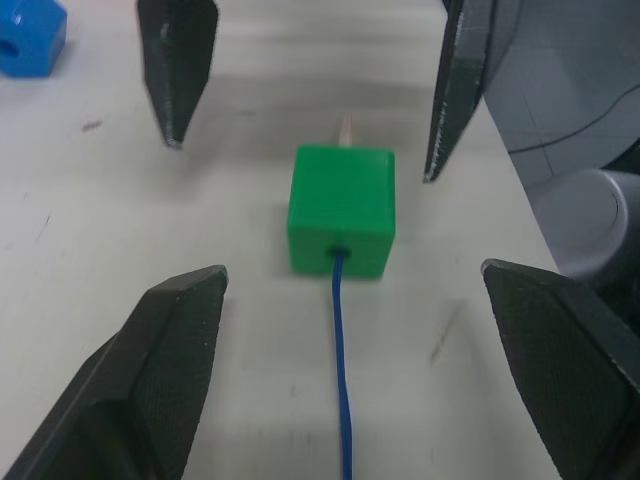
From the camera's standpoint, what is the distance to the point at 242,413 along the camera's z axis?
10.2cm

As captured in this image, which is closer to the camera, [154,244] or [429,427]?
[429,427]

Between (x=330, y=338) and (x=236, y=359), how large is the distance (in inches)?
1.06

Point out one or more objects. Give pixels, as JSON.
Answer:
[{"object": "dark-blue lace", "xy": [340, 369]}]

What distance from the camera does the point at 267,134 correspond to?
0.16m

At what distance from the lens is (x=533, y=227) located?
13.6 centimetres

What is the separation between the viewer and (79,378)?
0.203 ft

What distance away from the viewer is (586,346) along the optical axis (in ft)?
0.20

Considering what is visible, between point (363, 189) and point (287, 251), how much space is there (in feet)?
0.11

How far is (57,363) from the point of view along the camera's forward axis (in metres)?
0.11

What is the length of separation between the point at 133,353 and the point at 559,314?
0.07 meters

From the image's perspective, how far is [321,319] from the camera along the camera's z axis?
116mm

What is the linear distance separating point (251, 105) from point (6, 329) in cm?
11.6

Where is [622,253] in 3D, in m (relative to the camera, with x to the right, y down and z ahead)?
(0.217, 0.011, 0.276)

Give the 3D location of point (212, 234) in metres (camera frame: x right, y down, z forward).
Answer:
(-0.036, -0.001, 0.131)

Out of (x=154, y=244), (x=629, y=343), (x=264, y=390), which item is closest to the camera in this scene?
(x=629, y=343)

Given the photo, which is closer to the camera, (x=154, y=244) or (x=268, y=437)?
(x=268, y=437)

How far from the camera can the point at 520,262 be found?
12.8cm
